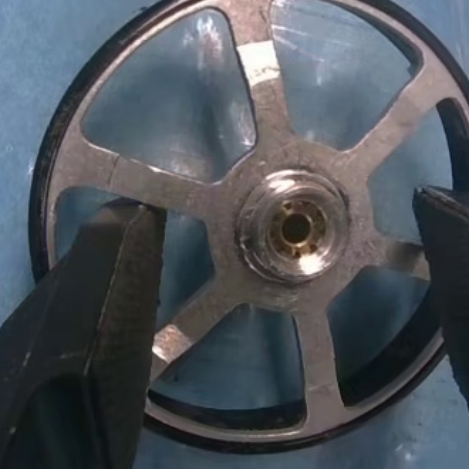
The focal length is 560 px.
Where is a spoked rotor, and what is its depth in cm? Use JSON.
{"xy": [266, 212], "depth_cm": 9.7}
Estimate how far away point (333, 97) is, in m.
0.13
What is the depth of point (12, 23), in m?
0.12
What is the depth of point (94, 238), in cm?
8.2
